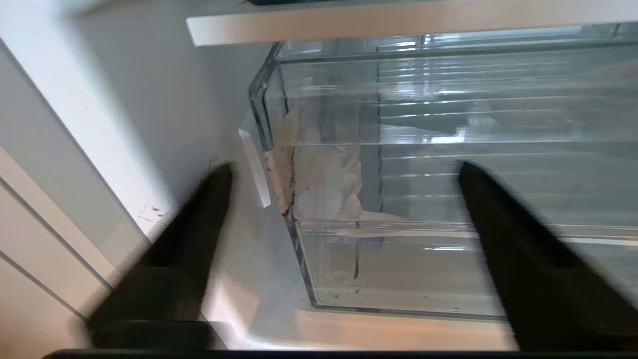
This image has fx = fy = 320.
- What's the camera's distance to the point at (217, 151)?
[A] 8 centimetres [B] 19 centimetres [C] 13 centimetres [D] 5 centimetres
- C
